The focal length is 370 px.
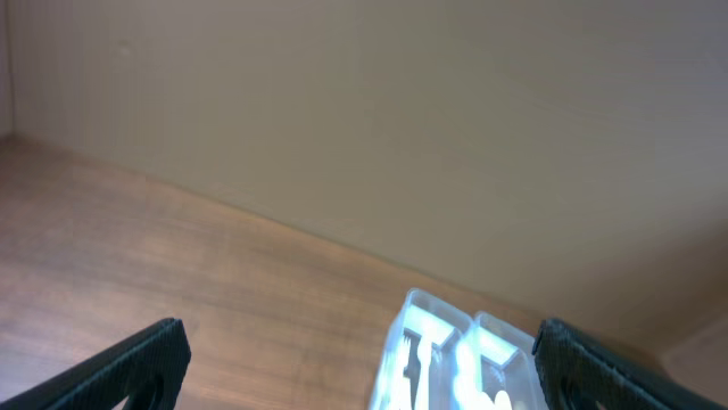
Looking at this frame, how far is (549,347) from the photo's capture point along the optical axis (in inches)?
3.49

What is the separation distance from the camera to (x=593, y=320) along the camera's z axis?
2.991 ft

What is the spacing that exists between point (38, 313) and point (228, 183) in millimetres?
363

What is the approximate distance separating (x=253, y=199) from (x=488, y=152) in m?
0.475

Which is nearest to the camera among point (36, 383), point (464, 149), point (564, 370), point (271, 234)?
point (564, 370)

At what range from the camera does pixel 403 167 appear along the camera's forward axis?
2.295 feet

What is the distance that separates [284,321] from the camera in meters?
0.605

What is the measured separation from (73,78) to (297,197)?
441 mm

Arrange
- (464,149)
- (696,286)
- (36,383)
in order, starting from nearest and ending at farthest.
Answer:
1. (36,383)
2. (464,149)
3. (696,286)

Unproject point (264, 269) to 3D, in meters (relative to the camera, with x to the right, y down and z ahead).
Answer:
(-0.183, 0.116, 0.674)

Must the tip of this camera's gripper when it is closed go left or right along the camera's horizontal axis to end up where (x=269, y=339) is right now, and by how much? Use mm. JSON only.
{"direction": "left", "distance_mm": 147}

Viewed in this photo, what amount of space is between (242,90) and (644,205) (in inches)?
30.77

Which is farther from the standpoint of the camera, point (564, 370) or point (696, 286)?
point (696, 286)

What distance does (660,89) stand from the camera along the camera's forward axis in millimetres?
581

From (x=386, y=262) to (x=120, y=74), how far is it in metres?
0.619

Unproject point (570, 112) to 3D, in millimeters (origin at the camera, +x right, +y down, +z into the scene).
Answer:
(343, -156, 612)

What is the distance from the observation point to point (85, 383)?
6.2cm

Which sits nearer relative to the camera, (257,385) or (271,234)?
(257,385)

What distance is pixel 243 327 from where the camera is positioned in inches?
22.36

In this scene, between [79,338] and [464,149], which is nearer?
[79,338]

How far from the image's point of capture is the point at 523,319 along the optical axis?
2.811ft

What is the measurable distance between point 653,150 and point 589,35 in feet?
0.835

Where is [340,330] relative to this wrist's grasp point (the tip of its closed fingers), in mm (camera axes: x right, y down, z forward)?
(-40, 181, 538)

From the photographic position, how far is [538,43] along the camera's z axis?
0.552 m

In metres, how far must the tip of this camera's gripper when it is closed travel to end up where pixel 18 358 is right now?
0.541

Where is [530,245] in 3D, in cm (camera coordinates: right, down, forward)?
(35.6, 8.5, 79.1)

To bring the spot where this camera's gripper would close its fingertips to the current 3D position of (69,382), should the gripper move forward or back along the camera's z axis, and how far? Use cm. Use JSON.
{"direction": "back", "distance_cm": 3.4}
